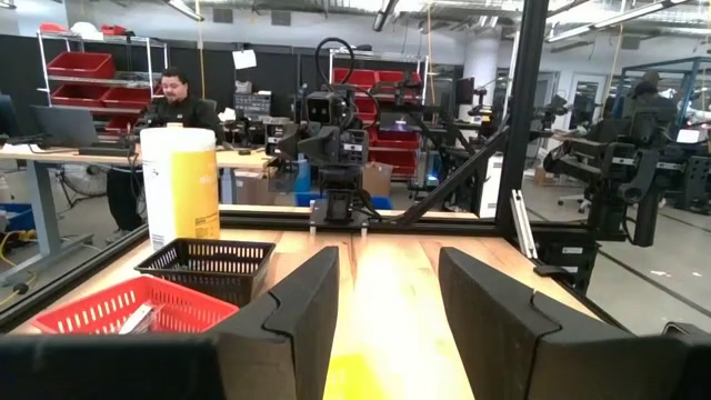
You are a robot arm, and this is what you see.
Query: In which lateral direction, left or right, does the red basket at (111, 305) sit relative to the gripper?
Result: left
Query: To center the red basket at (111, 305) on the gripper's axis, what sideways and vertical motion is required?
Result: 0.278 meters left and 0.179 meters down
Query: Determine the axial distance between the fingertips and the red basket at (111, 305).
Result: around 0.227 meters
